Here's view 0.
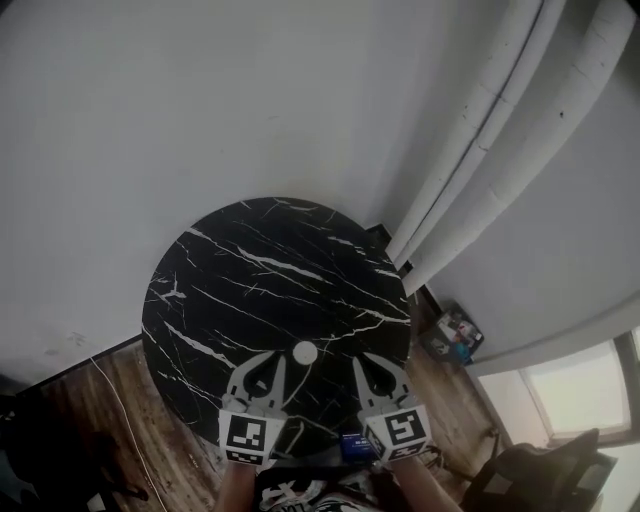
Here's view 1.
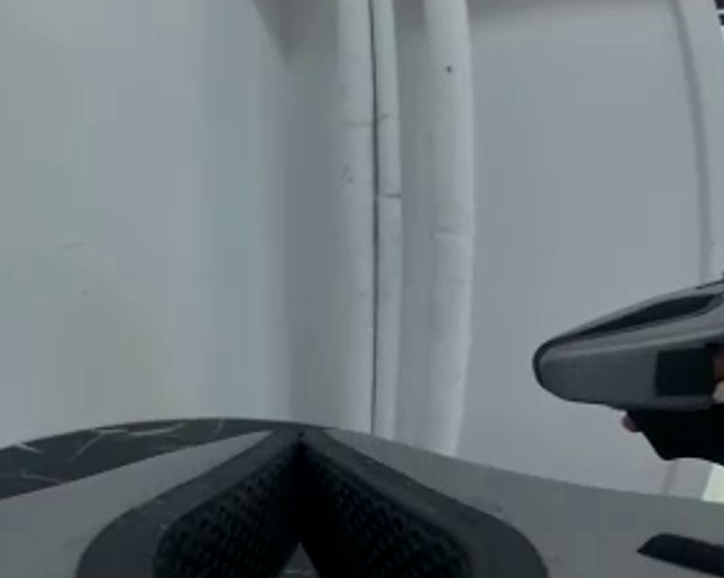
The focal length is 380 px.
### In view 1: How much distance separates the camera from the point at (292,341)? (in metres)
1.035 m

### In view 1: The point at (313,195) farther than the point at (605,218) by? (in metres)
0.155 m

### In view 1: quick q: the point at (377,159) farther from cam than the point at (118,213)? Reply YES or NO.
YES

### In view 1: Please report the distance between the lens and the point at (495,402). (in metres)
0.930 m

